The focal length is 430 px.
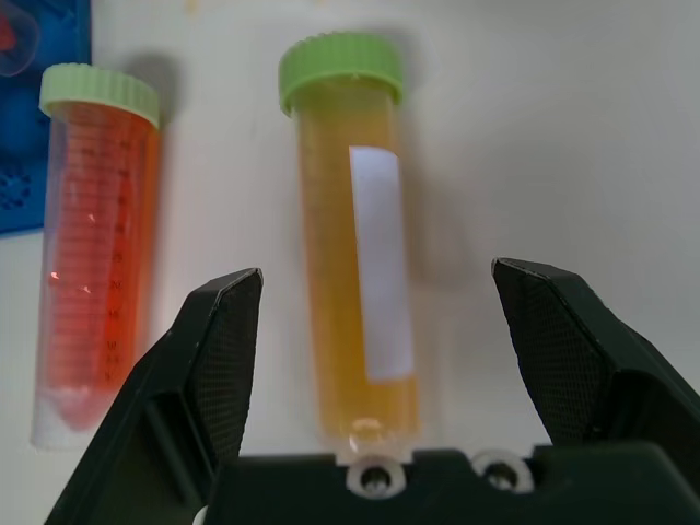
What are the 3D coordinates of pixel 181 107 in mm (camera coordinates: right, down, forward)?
(-61, -57, 159)

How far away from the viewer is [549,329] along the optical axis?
0.257 ft

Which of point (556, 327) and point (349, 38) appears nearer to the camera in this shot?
point (556, 327)

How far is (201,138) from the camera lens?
156 mm

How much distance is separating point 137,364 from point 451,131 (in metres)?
0.110

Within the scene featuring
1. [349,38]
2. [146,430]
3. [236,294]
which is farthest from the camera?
[349,38]

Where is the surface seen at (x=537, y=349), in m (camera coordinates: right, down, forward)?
(0.037, 0.017, 0.084)

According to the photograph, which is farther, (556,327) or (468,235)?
(468,235)

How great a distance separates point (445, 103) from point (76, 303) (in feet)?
0.436

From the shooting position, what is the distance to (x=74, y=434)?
0.480ft

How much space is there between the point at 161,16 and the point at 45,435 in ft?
0.518

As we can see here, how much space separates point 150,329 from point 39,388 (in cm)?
3.8

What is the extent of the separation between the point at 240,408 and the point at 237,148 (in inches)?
3.85

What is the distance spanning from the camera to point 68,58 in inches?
6.29

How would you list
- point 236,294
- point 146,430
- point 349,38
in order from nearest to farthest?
point 146,430 → point 236,294 → point 349,38

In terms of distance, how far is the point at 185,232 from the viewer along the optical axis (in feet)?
0.511

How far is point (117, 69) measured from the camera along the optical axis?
0.546ft

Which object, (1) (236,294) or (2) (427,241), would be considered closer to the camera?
(1) (236,294)

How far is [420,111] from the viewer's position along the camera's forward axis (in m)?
0.137

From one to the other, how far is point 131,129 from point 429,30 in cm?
10.2

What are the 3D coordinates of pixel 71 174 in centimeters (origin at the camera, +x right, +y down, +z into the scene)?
(-8.8, -2.8, 13.7)

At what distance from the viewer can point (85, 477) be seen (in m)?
0.054

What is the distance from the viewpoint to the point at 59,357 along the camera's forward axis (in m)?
0.137
